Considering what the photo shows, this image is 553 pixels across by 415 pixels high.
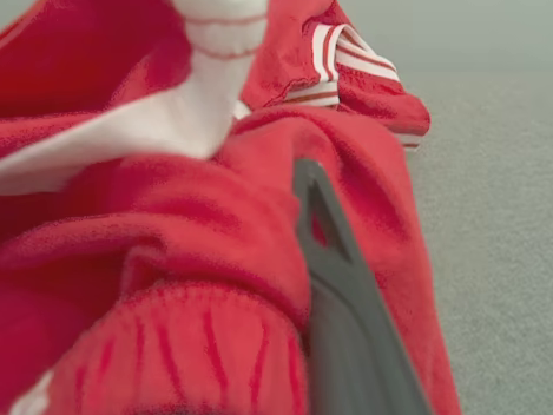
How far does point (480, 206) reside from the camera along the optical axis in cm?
39.0

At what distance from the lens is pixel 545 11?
96.1cm

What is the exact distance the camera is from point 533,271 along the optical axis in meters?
0.352

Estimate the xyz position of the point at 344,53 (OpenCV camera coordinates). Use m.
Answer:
(0.046, -0.102, 0.376)

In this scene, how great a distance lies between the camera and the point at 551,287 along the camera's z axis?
0.344 meters

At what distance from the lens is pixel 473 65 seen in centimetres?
98.1

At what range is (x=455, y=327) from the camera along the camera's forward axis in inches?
12.07

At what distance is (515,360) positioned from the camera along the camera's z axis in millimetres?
299

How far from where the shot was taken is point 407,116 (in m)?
0.379

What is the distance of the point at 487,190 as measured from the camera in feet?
1.344
